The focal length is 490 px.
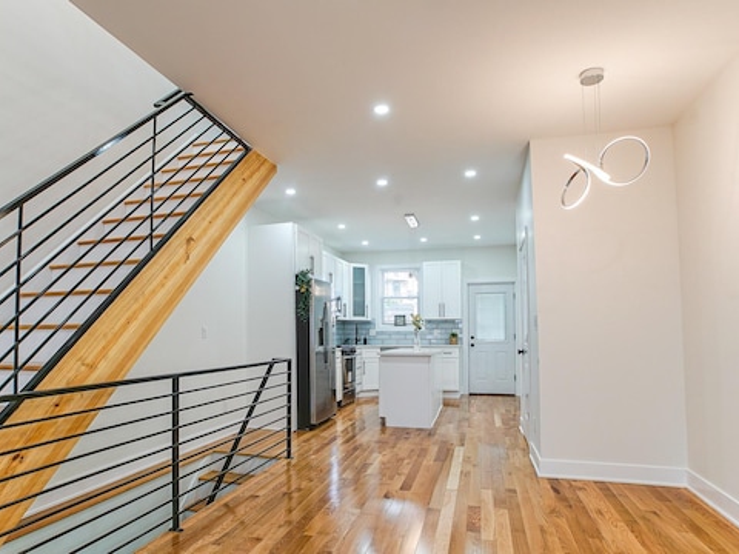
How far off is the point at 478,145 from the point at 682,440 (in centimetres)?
290

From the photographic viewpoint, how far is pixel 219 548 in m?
2.72

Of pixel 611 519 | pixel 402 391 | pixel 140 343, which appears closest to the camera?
pixel 140 343

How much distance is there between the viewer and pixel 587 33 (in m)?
2.83

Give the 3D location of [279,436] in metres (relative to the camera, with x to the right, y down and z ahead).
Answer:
(-1.09, 1.91, 5.86)

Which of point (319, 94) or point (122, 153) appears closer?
point (319, 94)

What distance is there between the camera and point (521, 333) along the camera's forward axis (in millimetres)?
6459

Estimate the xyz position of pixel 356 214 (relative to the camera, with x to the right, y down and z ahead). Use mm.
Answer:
(-201, -890, 7036)

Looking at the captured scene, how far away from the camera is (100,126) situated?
13.4 ft

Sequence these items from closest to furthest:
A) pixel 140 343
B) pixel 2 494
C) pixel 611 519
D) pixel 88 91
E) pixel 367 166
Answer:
1. pixel 2 494
2. pixel 140 343
3. pixel 611 519
4. pixel 88 91
5. pixel 367 166

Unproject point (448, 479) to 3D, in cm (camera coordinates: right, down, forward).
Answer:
(64, 166, 411)

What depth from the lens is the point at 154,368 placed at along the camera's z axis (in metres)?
4.58

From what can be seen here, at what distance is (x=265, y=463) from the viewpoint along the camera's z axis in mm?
4594

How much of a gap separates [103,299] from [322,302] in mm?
3954

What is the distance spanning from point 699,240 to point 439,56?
2340mm

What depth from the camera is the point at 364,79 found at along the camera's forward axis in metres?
3.27

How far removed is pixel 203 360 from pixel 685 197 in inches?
187

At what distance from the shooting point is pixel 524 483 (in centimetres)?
402

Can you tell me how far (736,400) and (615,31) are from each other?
234 centimetres

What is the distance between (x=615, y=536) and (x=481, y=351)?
6590mm

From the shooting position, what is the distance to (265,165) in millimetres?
4609

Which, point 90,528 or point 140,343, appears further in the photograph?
point 90,528

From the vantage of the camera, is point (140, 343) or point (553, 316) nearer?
point (140, 343)
